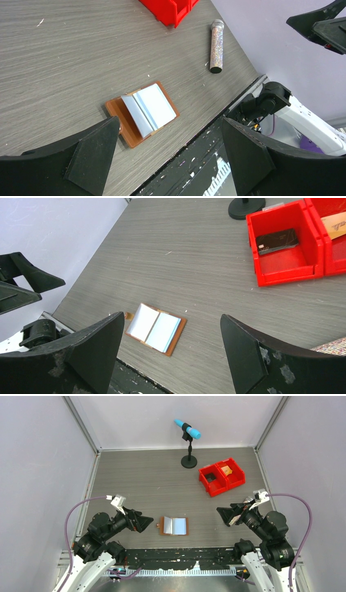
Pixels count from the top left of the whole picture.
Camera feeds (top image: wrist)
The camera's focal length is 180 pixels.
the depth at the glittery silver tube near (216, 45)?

That's 0.600 m.

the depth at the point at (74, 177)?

That's 0.081 m.

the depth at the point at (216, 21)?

That's 0.653 m.

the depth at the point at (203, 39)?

That's 0.631 m.

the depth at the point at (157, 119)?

That's 0.396 m.

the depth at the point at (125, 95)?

That's 0.357 m.

